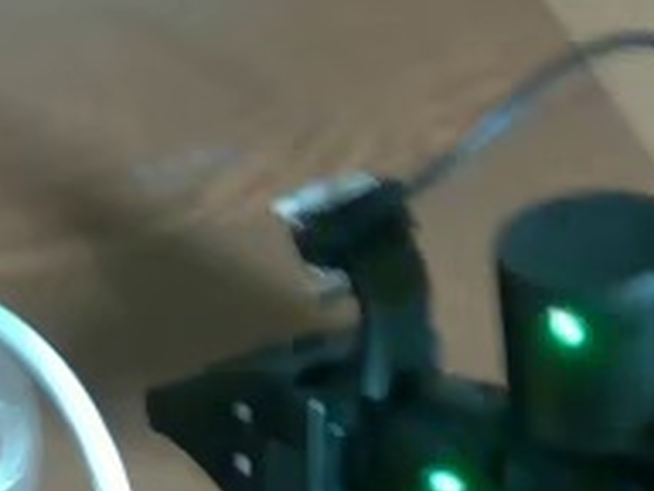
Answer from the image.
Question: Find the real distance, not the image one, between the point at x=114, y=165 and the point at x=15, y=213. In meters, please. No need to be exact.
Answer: approximately 0.08 m

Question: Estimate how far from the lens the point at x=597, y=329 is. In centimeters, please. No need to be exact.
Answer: approximately 32 cm

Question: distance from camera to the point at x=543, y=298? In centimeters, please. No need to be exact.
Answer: approximately 32 cm

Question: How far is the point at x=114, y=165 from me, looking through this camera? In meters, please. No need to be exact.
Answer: approximately 0.62 m

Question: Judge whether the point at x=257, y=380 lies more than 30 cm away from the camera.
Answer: yep

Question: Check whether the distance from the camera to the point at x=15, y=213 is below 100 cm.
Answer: yep

